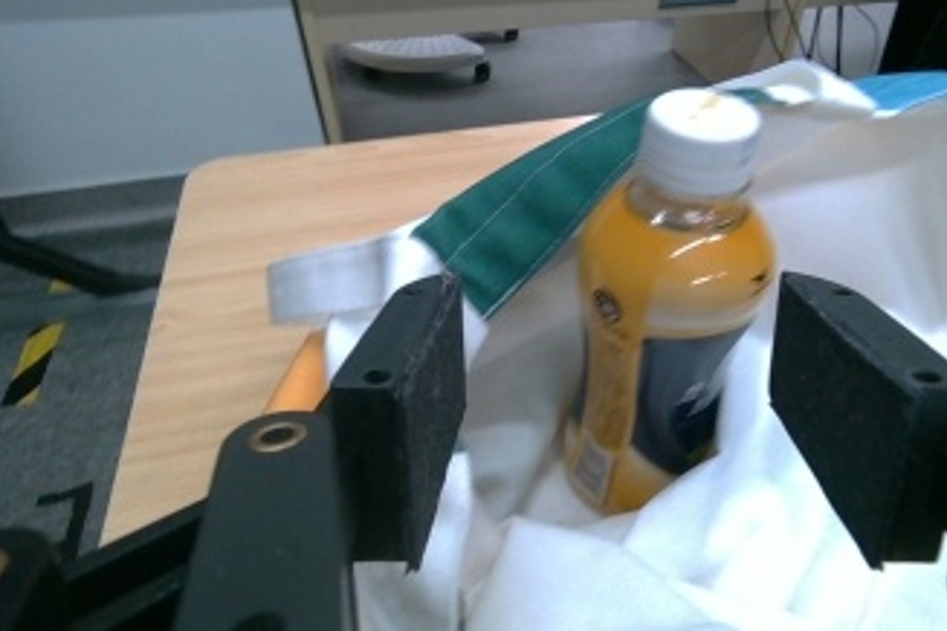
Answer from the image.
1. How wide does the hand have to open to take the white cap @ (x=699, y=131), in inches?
Approximately 1 inch
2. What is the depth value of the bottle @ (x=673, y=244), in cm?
Approximately 17 centimetres
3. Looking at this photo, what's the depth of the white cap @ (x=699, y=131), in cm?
Approximately 16 centimetres
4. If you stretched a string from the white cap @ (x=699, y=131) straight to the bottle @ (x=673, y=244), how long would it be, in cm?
Approximately 3 centimetres
